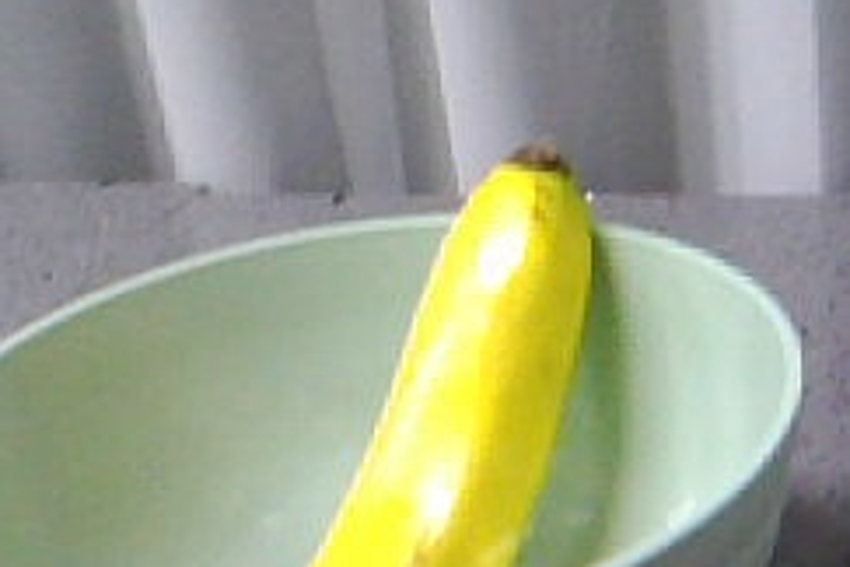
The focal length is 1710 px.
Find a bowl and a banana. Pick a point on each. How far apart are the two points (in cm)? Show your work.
Bowl: pixel (110, 495), depth ≈ 42.7 cm
Banana: pixel (428, 530), depth ≈ 39.6 cm
Gap across the image ≈ 8.3 cm
Depth gap = 42.7 - 39.6 = 3.1 cm
Distance = sqrt(gap across the image^2 + depth gap^2) = sqrt(8.3^2 + 3.1^2) = 8.9 cm
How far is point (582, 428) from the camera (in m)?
0.439
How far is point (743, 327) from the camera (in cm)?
39.6
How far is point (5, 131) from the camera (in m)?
0.825
